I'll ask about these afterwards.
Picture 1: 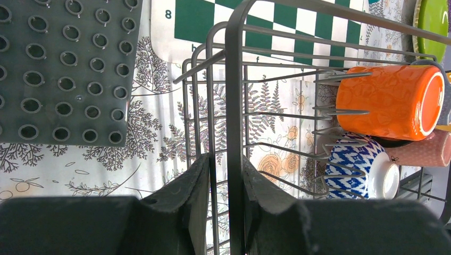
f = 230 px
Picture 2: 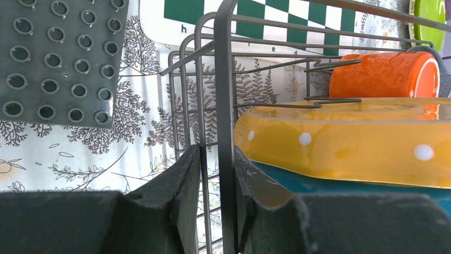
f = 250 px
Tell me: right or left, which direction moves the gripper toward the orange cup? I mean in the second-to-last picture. right
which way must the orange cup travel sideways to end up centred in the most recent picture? left
